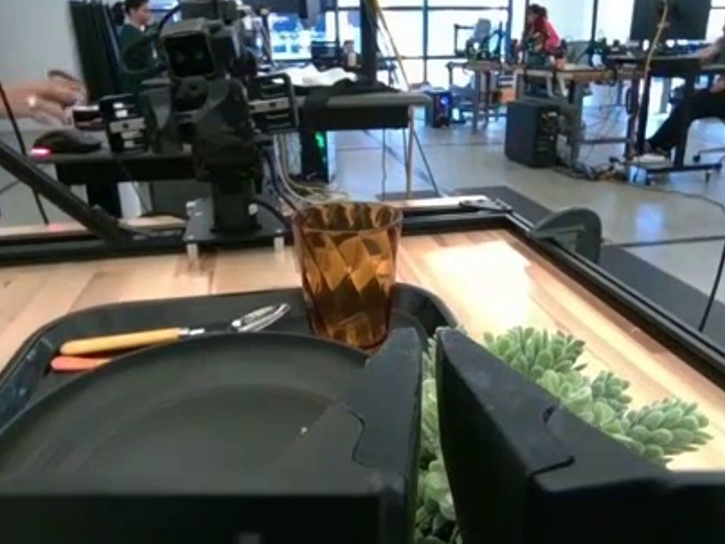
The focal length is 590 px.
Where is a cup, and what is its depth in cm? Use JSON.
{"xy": [339, 301], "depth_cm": 46.9}
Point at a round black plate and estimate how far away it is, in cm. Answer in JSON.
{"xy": [195, 408], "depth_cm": 40.2}
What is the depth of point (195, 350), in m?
0.441
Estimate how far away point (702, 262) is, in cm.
318.7
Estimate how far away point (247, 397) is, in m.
0.414
